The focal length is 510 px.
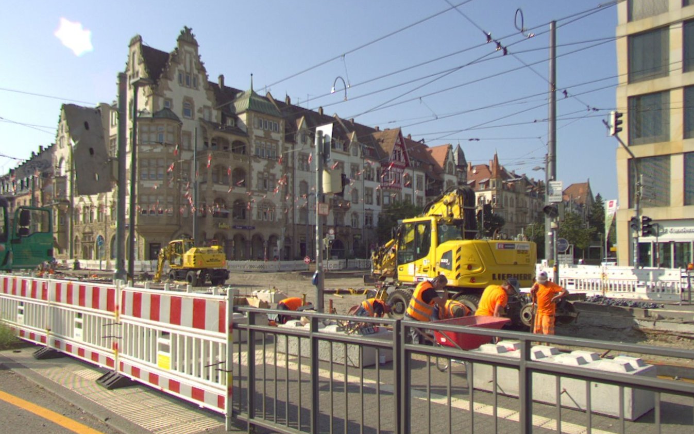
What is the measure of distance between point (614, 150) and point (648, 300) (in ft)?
62.9

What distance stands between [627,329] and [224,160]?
48.2 meters

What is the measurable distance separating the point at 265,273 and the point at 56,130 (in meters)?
42.0

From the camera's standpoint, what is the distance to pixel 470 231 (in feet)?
48.8

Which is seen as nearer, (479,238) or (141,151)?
(479,238)

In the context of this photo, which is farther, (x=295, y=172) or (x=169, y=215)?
(x=295, y=172)

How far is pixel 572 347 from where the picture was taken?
12.0 meters

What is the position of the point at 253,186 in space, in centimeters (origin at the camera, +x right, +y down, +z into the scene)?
(-1088, -342, 5883)

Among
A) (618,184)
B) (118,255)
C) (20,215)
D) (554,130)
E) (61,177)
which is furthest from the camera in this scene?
(61,177)

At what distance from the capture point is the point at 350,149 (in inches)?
2967

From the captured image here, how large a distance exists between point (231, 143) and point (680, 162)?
4142 centimetres

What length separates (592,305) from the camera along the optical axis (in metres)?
14.5

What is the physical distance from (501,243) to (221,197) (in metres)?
46.1

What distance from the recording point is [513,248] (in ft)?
42.6

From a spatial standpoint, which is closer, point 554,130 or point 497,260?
point 497,260

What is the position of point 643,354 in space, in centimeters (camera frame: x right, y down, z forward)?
(622, 283, 1116)

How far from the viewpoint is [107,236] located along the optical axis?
57800 millimetres

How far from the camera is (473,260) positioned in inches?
508

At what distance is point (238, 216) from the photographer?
5887cm

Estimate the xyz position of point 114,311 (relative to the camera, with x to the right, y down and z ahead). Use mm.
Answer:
(-2641, 1035, 5609)

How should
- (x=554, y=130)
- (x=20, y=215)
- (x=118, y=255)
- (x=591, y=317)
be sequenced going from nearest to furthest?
(x=20, y=215)
(x=591, y=317)
(x=554, y=130)
(x=118, y=255)

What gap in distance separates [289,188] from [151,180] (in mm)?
18864

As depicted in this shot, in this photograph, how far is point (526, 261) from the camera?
13.2 m
